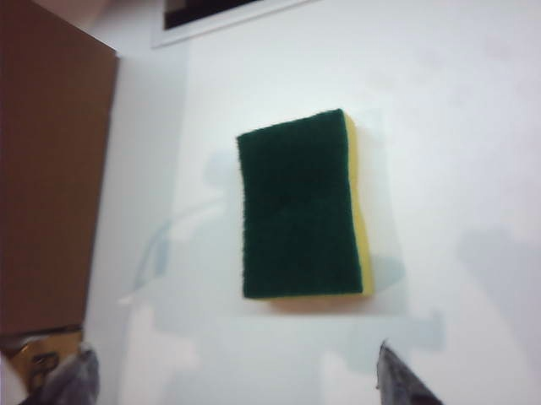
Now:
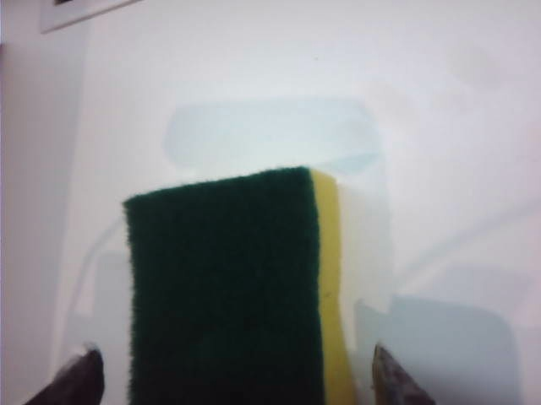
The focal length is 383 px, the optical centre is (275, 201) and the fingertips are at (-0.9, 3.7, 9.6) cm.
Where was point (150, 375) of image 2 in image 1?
[255, 235]
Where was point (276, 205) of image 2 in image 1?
[325, 130]
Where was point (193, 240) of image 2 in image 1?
[278, 154]
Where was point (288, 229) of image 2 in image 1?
[332, 141]
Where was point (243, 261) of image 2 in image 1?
[307, 162]
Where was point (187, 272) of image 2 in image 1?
[275, 171]
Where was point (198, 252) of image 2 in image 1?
[281, 160]
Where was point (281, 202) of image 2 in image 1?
[328, 127]
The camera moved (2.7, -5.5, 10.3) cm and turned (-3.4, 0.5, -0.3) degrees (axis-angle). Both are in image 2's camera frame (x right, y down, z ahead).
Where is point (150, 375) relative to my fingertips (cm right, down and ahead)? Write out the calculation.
Match in image 1: (255, 235)
Lens distortion: small
Without the rotation = (255, 235) rotated by (3.4, -0.5, 0.3) degrees = (252, 212)
Shift in y = 212 - 375 = -163 px
Pixels from centre = 212 - 201 = 11 px
Depth = (focal length * move down - pixels from centre * move ahead) / shift = (383 * (-5.5) - 11 * 10.3) / (-163) = (-2106.5 - 113.3) / (-163) = -2219.8 / (-163) = 13.6 cm
Right of the camera = (x - centre x) * depth / focal length = (150 - 275) * 13.6 / 383 = -4.4 cm
Down from the camera = (y - centre y) * depth / focal length = (375 - 201) * 13.6 / 383 = 6.2 cm
From the fingertips = (right, down, depth) - fingertips = (-4.4, 6.2, 13.6) - (-0.9, 3.7, 9.6) = (-3.5, 2.5, 4.0) cm
Would the fingertips close on that exact spot? no
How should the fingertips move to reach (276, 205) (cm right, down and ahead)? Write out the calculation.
Match in image 1: (325, 130)
Lens distortion: small
Without the rotation = (325, 130) rotated by (3.4, -0.5, 0.3) degrees = (323, 107)
Shift in y = 107 - 205 = -98 px
Pixels from centre = 107 - 201 = -94 px
Depth = (focal length * move down - pixels from centre * move ahead) / shift = (383 * (-5.5) - (-94) * 10.3) / (-98) = (-2106.5 - (-968.2)) / (-98) = -1138.3 / (-98) = 11.6 cm
Right of the camera = (x - centre x) * depth / focal length = (276 - 275) * 11.6 / 383 = 0.0 cm
Down from the camera = (y - centre y) * depth / focal length = (205 - 201) * 11.6 / 383 = 0.1 cm
From the fingertips = (right, down, depth) - fingertips = (0.0, 0.1, 11.6) - (-0.9, 3.7, 9.6) = (0.9, -3.6, 2.0) cm
Would the fingertips close on that exact spot? no
